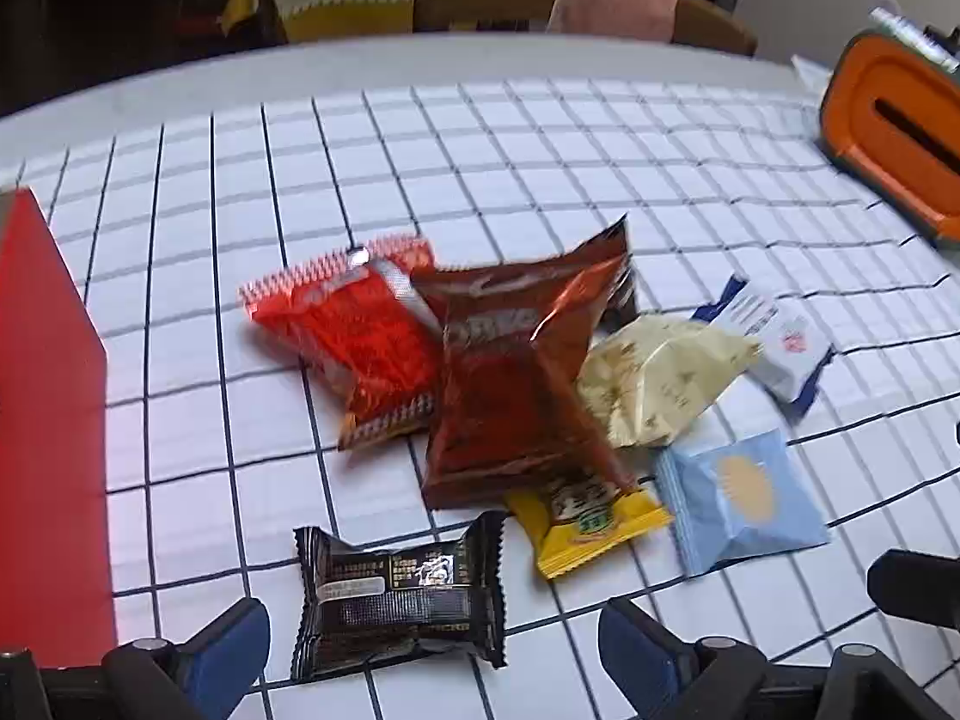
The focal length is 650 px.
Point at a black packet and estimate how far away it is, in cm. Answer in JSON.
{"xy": [398, 594], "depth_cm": 21.1}
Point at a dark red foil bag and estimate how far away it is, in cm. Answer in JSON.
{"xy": [509, 373], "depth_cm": 21.5}
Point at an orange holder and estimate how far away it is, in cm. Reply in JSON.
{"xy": [924, 132], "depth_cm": 36.3}
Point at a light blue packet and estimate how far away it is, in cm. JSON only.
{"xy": [742, 502], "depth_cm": 25.0}
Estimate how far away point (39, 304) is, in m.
0.202
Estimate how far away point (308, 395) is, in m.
0.284
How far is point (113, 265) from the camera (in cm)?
32.4
